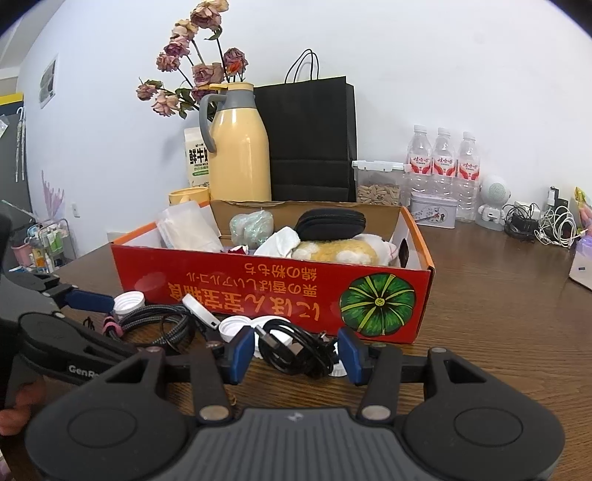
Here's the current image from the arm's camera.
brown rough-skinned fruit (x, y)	Not in this picture
the snack container camera range	56.1 cm
lens-to-point at (166, 140) distance	85.6 cm
yellow thermos in frame	YES
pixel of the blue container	No blue container visible
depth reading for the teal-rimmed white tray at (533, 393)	No teal-rimmed white tray visible
